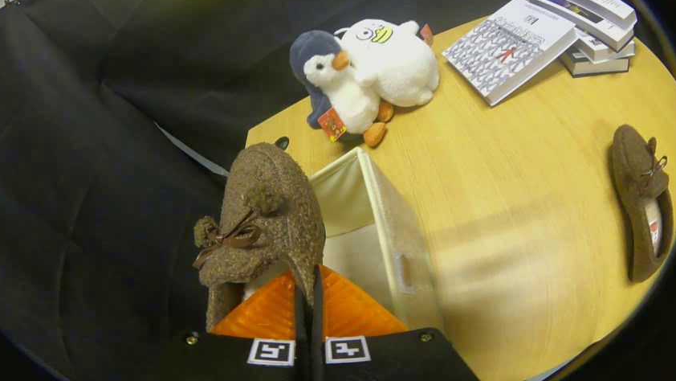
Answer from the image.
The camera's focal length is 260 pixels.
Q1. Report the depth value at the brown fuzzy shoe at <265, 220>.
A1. 14.1cm

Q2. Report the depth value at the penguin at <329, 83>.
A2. 38.0cm

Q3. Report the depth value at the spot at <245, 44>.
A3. 52.2cm

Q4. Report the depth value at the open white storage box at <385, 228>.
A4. 19.9cm

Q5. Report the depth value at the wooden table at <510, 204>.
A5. 30.1cm

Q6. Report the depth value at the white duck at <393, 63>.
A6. 36.9cm

